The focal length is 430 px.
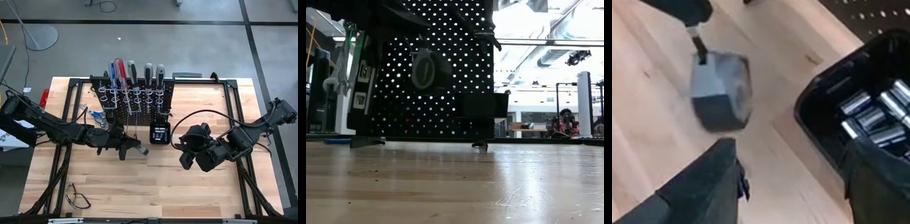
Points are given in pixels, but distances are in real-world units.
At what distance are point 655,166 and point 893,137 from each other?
24.0 centimetres

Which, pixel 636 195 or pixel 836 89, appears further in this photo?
pixel 636 195

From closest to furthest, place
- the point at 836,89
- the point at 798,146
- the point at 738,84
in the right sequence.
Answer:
the point at 738,84 → the point at 836,89 → the point at 798,146

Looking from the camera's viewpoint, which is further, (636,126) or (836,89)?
(636,126)

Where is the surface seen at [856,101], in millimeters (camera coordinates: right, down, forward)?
(78, -9, 354)

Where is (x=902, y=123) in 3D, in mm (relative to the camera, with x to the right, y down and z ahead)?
(112, 9, 344)

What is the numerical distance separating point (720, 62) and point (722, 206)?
201 millimetres

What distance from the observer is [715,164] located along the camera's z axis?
87mm

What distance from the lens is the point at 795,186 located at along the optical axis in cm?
41.0

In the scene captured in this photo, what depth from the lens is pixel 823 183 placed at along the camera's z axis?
1.332 ft

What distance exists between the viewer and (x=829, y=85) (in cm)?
34.2

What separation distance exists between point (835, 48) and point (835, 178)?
0.477 ft

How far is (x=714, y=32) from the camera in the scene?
50.8 cm

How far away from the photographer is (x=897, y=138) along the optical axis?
339 mm

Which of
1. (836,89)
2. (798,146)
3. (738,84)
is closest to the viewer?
(738,84)

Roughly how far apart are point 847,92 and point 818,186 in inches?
3.97

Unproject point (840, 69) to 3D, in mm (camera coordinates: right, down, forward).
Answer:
(63, -34, 339)

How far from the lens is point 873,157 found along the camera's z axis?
9.3cm

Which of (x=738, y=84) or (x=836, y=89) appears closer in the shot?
(x=738, y=84)

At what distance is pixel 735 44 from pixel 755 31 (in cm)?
2.8

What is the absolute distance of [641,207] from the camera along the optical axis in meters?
0.07

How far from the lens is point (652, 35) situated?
526 millimetres

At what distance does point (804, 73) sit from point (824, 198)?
135 mm
